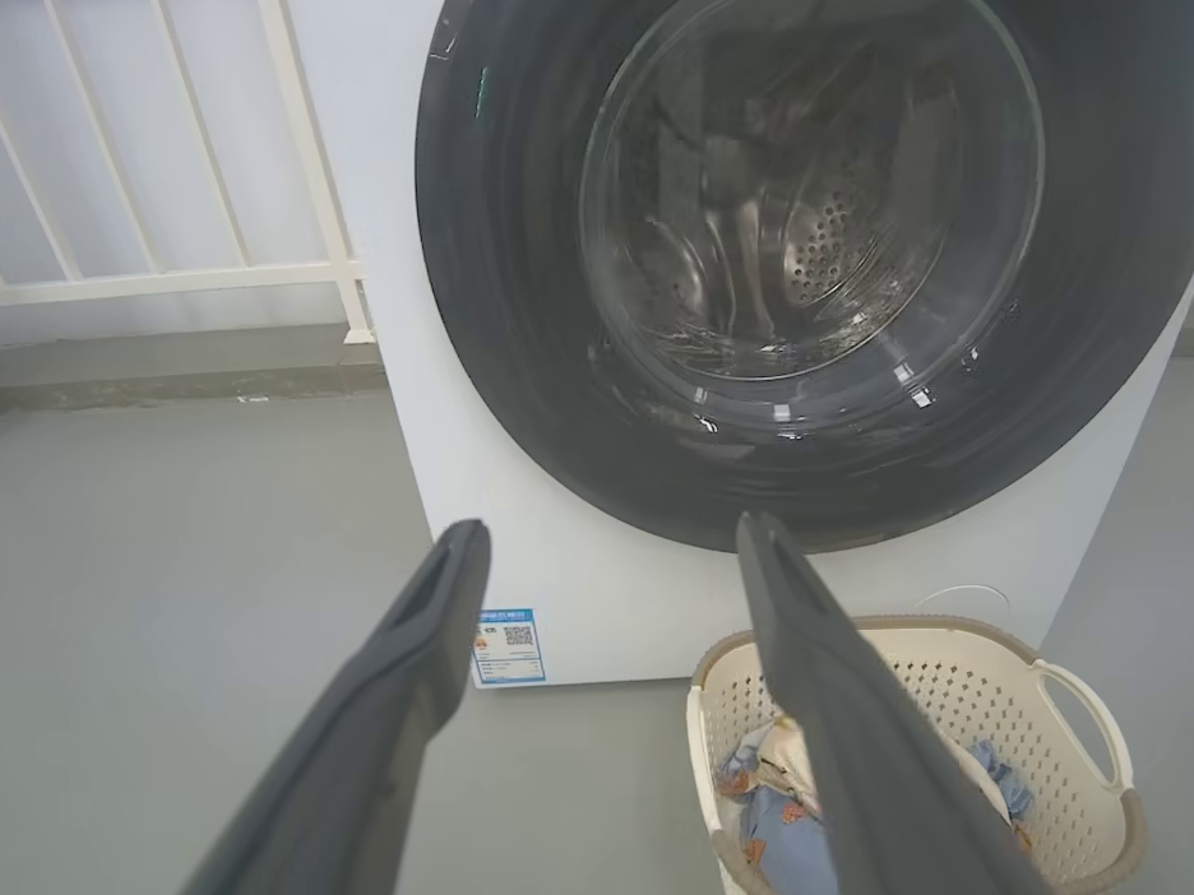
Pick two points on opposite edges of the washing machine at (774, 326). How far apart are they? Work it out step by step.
Physical span ≈ 52.1 cm
Endpoints: (377, 333), (1179, 319)
Apparent span = sqrt((1179 - 377)^2 + (333 - 319)^2) = 802 px
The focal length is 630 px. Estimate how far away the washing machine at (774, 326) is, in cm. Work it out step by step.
Depth = focal length * physical span / apparent span = 630 * 52.1 / 802 = 40.9 cm
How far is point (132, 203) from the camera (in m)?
1.08
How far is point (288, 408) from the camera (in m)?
1.19
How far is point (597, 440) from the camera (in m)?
0.44
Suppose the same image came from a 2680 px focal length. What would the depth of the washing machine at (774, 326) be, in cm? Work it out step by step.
Depth = focal length * physical span / apparent span = 2680 * 52.1 / 802 = 174.1 cm
